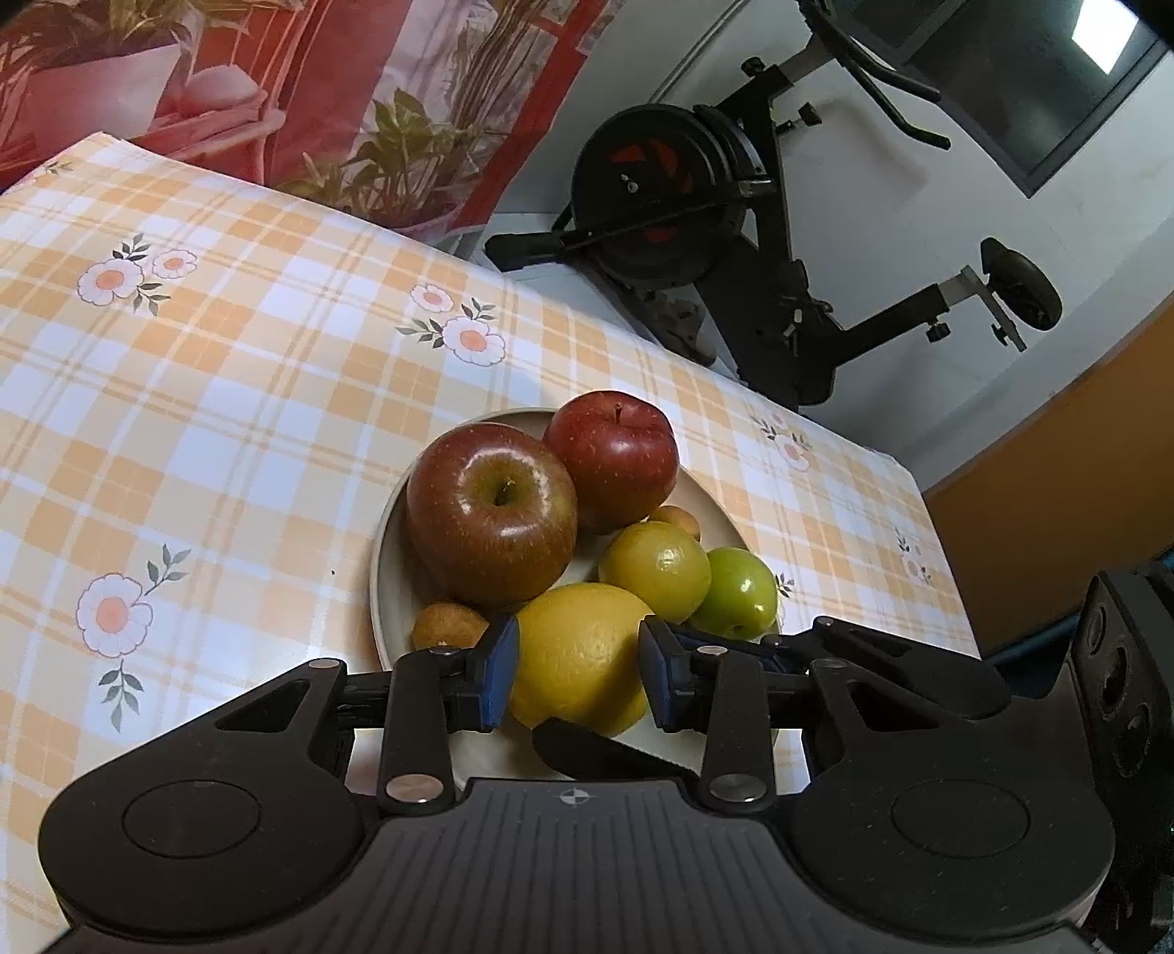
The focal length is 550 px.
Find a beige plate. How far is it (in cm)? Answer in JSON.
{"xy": [401, 588], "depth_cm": 18.6}
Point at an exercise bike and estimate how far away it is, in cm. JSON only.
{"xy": [666, 183], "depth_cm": 110.8}
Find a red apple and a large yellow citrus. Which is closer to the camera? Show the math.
Red apple: pixel (617, 448), depth ~ 21.8 cm
Large yellow citrus: pixel (577, 660), depth ~ 15.7 cm
Depths: 15.7 < 21.8
Closer to the camera: large yellow citrus
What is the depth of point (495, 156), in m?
0.75
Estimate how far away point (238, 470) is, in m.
0.19
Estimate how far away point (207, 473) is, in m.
0.18
